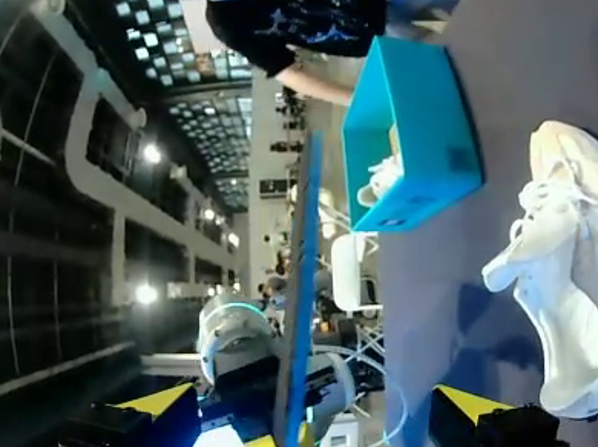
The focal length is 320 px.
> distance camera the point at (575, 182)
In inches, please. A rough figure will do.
8 in.
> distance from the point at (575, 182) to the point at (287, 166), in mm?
7391 mm.
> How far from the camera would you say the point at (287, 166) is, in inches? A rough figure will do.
294 in.
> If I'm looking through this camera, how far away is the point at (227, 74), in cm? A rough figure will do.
704 cm.
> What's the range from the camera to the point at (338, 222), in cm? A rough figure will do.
288 cm.
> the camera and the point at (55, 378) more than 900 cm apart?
No.
